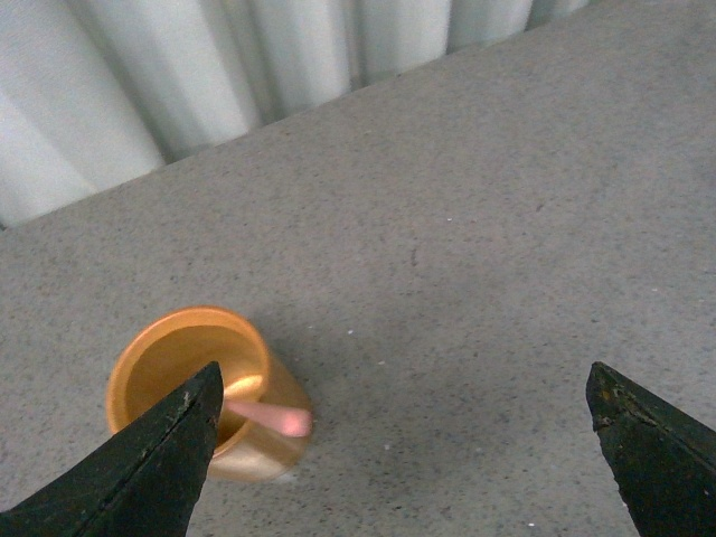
Prompt: closer to camera: the spot at pixel [271, 148] or the spot at pixel [90, 141]?
Response: the spot at pixel [90, 141]

Prompt: Find the depth of the spot at pixel [443, 345]. In inches, please. No need to be exact.
Response: 14 in

Prompt: quick check: the spot at pixel [74, 260] or the spot at pixel [497, 100] closer to cam?
Response: the spot at pixel [74, 260]

Prompt: Can you tell how far the spot at pixel [18, 358] is from the camera? In inches, please. No need to be exact.
Response: 15 in

Prompt: From the camera, how far is the spot at pixel [22, 517]? In inches, please. No need to be exact.
Response: 2 in

Prompt: distance the spot at pixel [443, 345] and the spot at pixel [18, 358]
In inches, please. No need to be exact.
Response: 14 in

